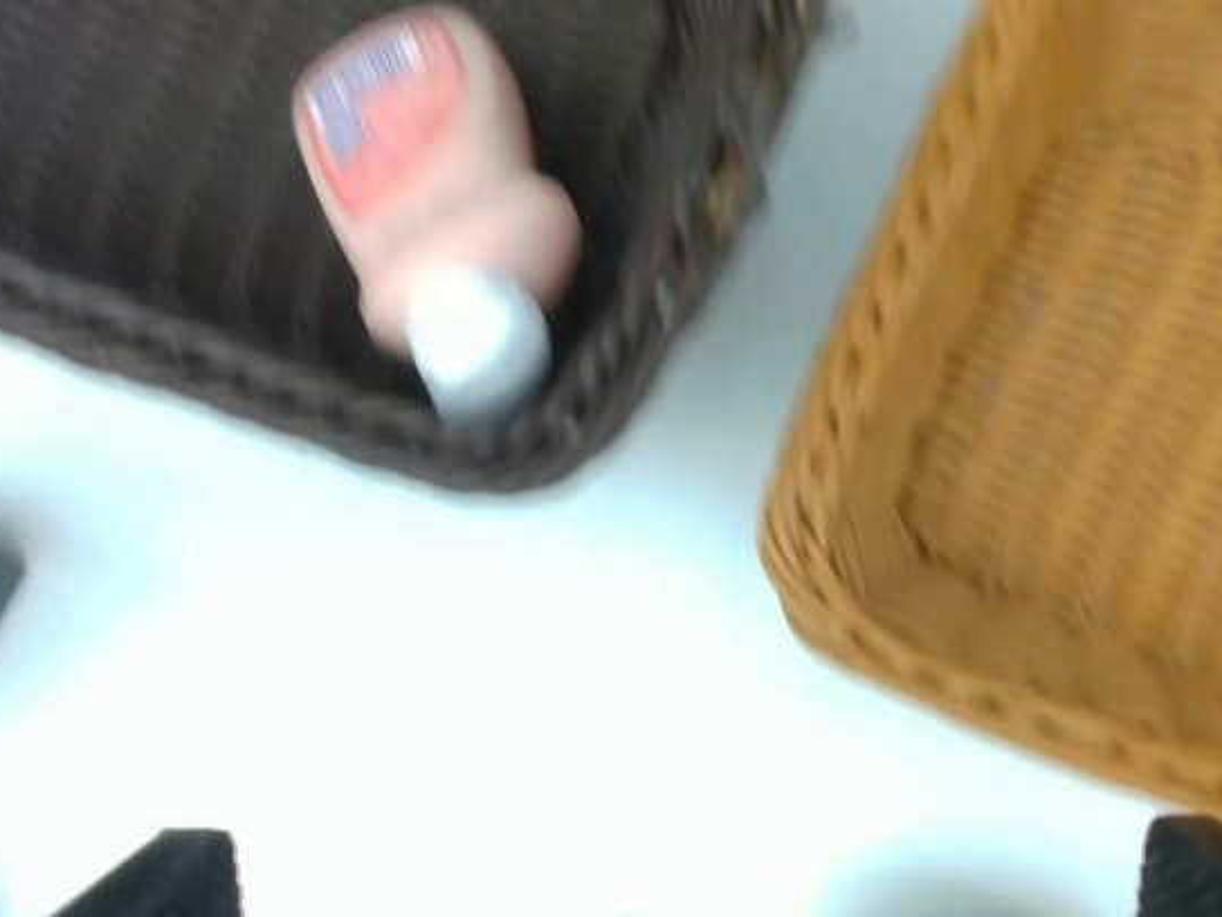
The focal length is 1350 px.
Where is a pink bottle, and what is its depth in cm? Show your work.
Pixel: (412, 124)
Endpoints: (349, 260), (534, 173)
Size in pixels = sqrt((534 - 349)^2 + (260 - 173)^2) = 204 px
Real size ≈ 4.6 cm
Depth = focal length * real size / size in pixels = 1350 * 4.6 / 204 = 30.4 cm
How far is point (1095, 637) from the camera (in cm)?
34.2
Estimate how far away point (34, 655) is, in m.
0.364
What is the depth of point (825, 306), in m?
0.370
